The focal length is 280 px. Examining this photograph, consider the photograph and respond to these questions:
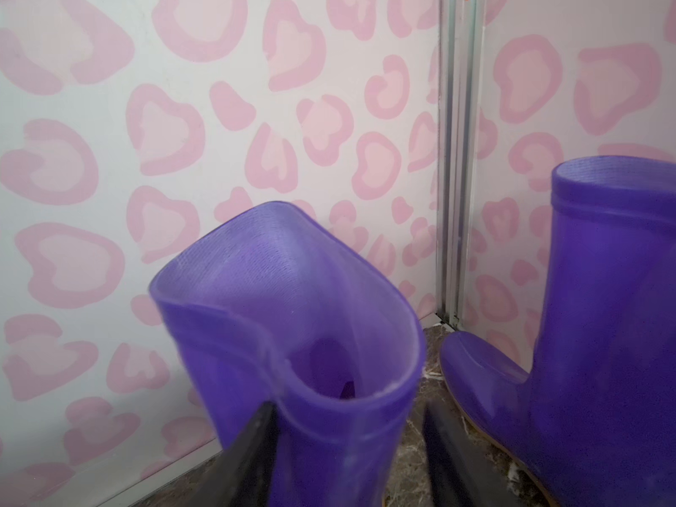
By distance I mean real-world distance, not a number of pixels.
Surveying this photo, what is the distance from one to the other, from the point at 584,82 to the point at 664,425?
0.807ft

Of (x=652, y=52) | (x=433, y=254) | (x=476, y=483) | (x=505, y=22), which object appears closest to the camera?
(x=476, y=483)

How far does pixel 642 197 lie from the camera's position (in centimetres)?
12.7

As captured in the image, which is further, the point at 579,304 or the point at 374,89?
the point at 374,89

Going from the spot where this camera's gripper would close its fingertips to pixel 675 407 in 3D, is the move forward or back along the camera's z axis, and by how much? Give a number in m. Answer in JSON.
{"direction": "forward", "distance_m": 0.032}

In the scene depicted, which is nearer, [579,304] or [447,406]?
[579,304]

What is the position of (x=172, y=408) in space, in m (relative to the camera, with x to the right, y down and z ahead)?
(-0.191, 0.168, 0.336)

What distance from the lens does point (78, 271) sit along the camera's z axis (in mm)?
251

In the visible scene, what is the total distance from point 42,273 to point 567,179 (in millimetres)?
382

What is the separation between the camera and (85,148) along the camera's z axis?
22.5 centimetres

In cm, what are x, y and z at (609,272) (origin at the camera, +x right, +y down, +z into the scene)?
(14.4, 0.9, 14.5)

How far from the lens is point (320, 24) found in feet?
0.852

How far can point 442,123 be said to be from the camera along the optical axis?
34.3cm

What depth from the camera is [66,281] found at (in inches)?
9.85

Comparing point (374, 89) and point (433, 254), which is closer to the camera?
point (374, 89)

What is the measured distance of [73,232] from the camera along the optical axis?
24.0cm

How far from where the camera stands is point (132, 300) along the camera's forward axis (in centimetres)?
27.7

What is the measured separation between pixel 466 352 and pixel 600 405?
0.169 m

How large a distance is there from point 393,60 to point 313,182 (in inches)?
5.77

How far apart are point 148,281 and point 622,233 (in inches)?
13.93

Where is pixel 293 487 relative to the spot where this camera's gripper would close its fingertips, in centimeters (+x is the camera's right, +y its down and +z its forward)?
(-1.8, 1.9, -0.4)

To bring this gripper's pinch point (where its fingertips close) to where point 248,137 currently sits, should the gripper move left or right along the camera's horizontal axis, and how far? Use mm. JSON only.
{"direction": "left", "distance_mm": 87}

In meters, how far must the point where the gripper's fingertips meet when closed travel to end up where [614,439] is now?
0.174

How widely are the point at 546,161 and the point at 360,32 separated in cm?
22.3

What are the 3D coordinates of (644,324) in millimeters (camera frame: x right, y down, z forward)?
(154, 33, 136)

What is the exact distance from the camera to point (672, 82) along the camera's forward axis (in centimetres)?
19.3

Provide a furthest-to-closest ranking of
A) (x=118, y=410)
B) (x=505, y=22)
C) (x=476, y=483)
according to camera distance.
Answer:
(x=118, y=410), (x=505, y=22), (x=476, y=483)
